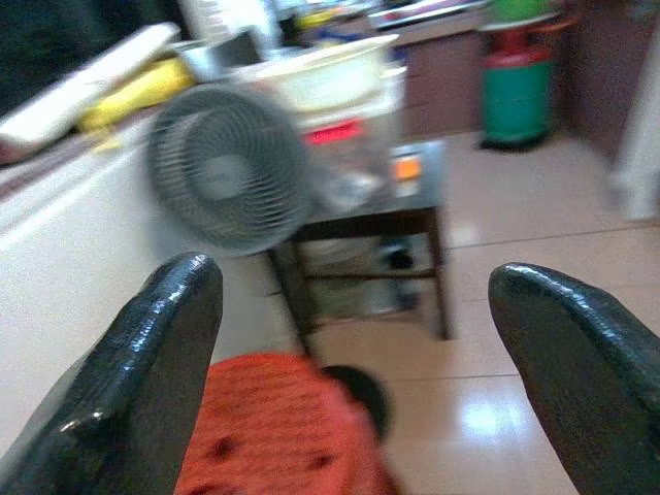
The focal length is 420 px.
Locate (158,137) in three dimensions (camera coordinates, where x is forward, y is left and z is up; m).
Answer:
(0.562, 0.243, 0.151)

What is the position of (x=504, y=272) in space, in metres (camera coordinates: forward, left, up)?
(0.099, -0.040, -0.006)

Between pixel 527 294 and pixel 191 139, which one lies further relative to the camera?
pixel 191 139

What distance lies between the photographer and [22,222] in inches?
18.73

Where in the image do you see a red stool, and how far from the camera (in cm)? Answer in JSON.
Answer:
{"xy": [283, 429], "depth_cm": 46.3}

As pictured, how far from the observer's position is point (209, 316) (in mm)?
92

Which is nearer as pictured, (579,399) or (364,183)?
(579,399)

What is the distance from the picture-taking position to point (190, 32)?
0.929 m

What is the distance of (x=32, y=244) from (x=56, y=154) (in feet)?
0.428

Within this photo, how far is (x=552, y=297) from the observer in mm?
79

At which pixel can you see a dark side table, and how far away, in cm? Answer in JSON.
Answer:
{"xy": [402, 221], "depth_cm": 88.7}

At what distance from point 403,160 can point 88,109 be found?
67.3 cm

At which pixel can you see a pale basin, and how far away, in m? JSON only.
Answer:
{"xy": [324, 78], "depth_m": 0.753}

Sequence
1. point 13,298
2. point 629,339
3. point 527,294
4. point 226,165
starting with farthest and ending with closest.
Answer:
point 226,165, point 13,298, point 527,294, point 629,339

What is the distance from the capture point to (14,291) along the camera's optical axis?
0.456 meters

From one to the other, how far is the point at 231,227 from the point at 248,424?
254 mm

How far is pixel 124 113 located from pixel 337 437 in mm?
569

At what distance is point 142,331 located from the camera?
0.066m

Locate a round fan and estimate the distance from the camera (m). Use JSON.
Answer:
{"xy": [227, 169], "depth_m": 0.554}

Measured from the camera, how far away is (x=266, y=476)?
0.427 meters

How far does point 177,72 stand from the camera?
78.7 centimetres
